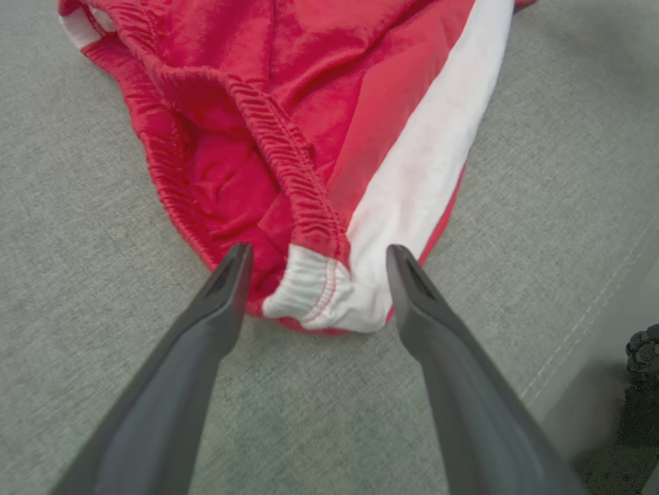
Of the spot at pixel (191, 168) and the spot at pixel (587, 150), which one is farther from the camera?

the spot at pixel (587, 150)

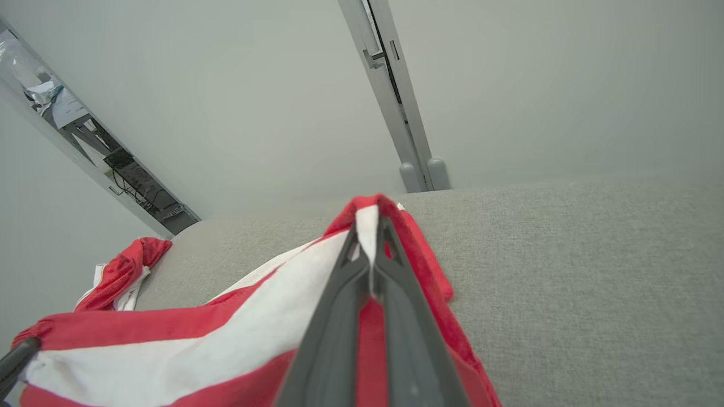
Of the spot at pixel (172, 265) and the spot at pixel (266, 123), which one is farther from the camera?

the spot at pixel (266, 123)

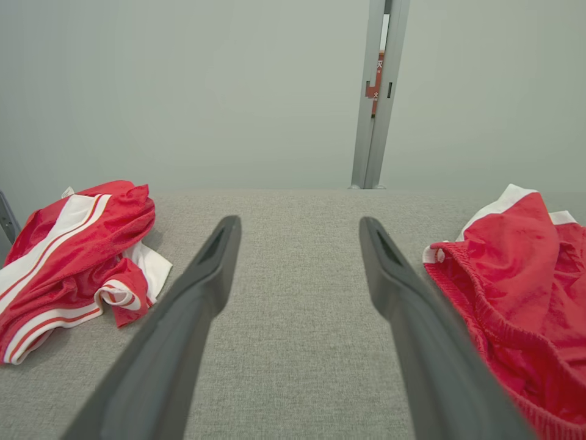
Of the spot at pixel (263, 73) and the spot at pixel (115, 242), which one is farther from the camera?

the spot at pixel (263, 73)

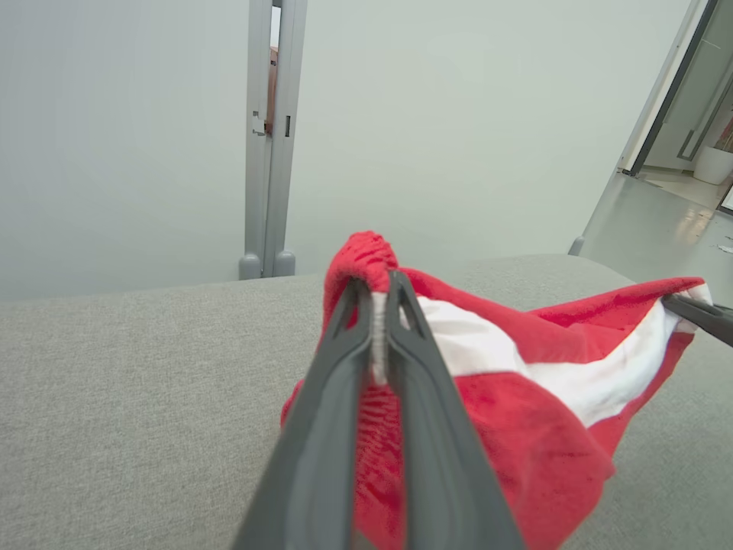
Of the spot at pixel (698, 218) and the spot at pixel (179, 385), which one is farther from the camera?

the spot at pixel (698, 218)

